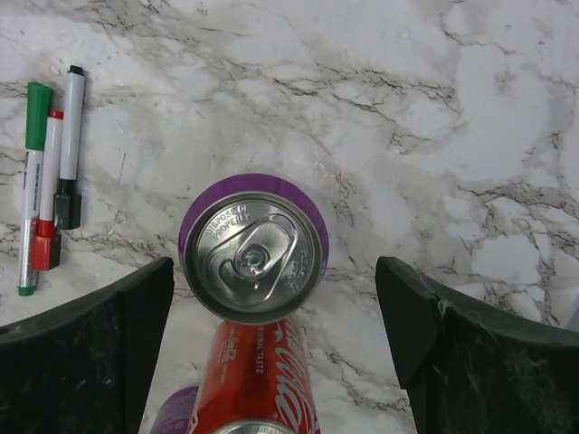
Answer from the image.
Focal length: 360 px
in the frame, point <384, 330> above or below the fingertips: Below.
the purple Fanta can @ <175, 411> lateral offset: Left by 2.8 in.
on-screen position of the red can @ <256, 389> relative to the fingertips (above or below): Below.
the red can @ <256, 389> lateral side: Left.
